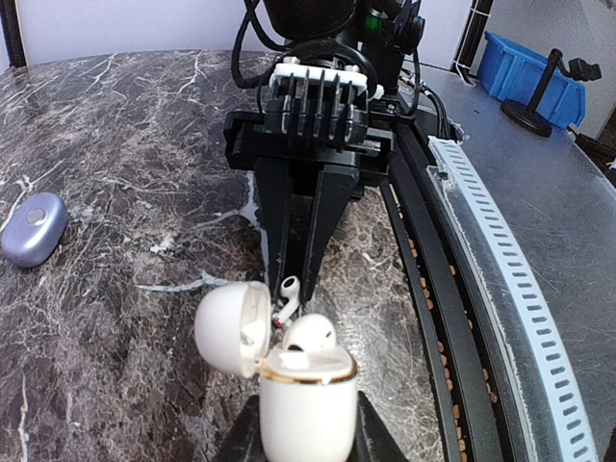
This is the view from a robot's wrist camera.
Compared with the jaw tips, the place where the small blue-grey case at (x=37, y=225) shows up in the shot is higher.
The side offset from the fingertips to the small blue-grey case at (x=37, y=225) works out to 19 cm left.
